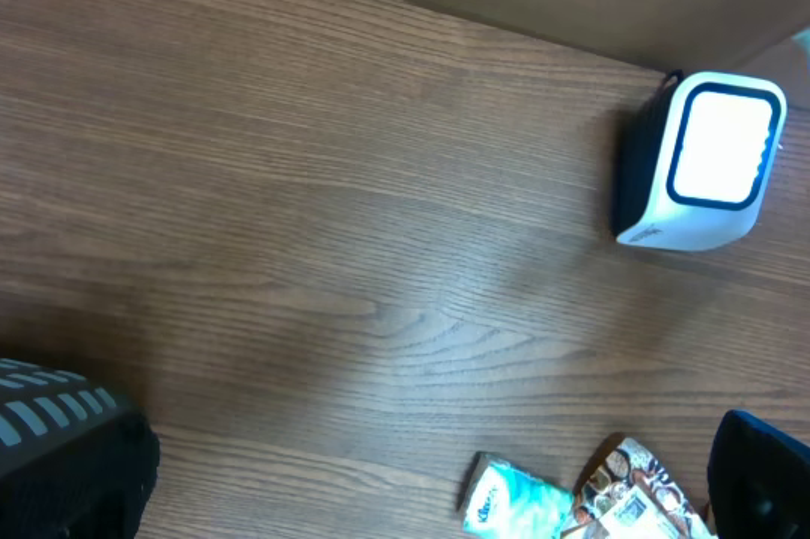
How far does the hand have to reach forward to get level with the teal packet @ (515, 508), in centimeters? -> 17.6 cm.
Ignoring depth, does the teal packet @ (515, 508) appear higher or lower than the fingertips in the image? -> Lower.
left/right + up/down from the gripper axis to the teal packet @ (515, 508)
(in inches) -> Right: 3.2 in and down: 9.7 in.
